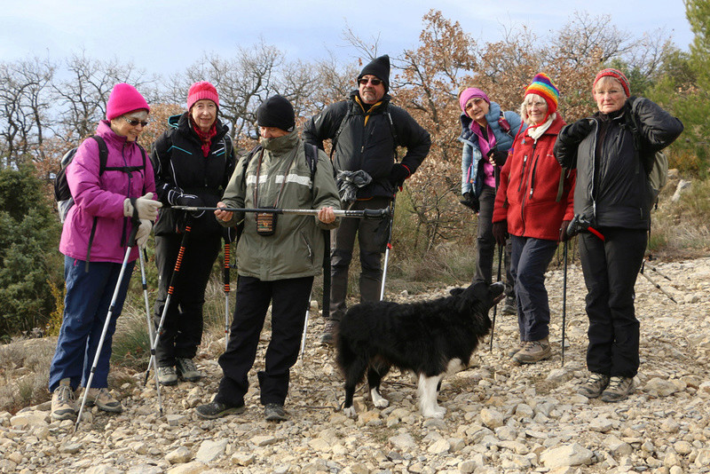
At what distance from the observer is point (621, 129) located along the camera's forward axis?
3.92 m

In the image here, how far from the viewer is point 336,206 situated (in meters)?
3.99

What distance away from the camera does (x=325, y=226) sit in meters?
3.96

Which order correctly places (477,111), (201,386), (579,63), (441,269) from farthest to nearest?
(579,63)
(441,269)
(477,111)
(201,386)

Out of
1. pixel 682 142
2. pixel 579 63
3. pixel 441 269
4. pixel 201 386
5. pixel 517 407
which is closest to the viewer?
pixel 517 407

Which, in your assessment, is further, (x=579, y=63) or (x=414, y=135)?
(x=579, y=63)

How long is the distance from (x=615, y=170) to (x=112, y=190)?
140 inches

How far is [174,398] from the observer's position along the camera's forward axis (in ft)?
14.8

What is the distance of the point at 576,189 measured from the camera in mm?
4203

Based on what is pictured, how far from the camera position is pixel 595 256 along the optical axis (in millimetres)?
4051

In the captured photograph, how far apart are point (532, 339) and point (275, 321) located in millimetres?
2272

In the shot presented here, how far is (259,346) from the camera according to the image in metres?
5.83

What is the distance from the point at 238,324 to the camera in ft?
13.2

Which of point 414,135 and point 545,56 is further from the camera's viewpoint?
point 545,56

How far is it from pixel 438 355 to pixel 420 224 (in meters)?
6.73

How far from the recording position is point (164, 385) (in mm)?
4680

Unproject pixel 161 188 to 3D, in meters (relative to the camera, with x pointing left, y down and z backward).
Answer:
(1.55, -0.39, -4.52)

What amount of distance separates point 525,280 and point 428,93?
9.32m

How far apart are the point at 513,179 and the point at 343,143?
61.2 inches

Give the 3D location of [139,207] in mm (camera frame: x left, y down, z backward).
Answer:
(1510, -209, -3955)

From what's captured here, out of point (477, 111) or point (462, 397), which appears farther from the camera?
point (477, 111)

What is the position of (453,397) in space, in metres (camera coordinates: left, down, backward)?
(-0.75, 1.22, -4.30)

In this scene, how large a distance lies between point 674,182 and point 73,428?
712 inches
